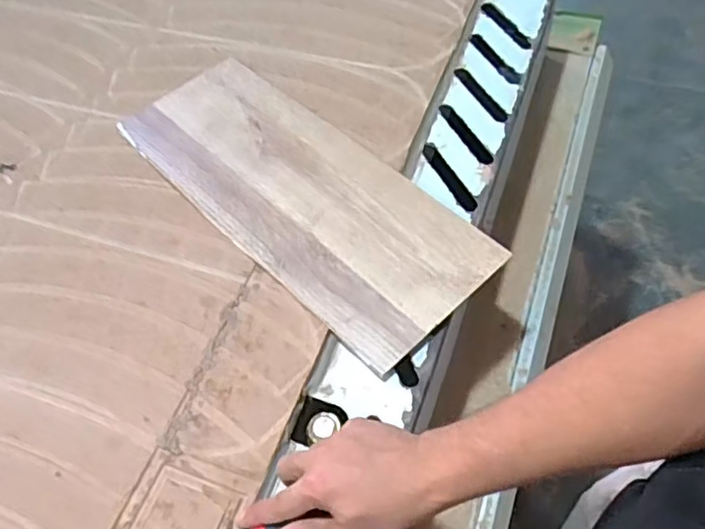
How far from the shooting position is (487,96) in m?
0.891

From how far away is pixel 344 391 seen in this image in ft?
2.163

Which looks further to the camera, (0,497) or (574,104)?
(574,104)

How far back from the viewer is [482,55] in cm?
94.2

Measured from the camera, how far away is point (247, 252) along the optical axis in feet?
2.452

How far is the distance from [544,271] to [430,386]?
31.9cm

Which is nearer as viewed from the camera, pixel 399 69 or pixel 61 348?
pixel 61 348

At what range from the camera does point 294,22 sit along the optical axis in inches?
39.39

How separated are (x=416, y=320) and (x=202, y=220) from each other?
0.293 metres

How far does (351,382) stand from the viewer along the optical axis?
2.172 ft

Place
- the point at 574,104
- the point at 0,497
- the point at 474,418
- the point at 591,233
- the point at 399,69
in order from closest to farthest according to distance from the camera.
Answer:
the point at 474,418 < the point at 0,497 < the point at 399,69 < the point at 574,104 < the point at 591,233

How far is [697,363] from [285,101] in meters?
0.654

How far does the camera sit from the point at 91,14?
3.424 ft

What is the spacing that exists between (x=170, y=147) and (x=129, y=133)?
68 millimetres

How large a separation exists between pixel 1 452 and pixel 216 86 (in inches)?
21.33

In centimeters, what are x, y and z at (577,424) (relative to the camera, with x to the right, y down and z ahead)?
(15.4, 10.9, 43.7)

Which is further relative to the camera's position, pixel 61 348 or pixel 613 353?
pixel 61 348

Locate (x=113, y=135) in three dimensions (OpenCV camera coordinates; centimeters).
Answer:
(-32.6, -17.7, 87.5)

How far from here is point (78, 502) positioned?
1.983ft

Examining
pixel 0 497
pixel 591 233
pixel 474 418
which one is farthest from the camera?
pixel 591 233

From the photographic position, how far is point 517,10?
3.289 ft

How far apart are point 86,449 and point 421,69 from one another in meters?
0.656

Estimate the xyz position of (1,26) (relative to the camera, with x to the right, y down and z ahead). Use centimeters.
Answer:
(-57.1, -38.6, 103.9)
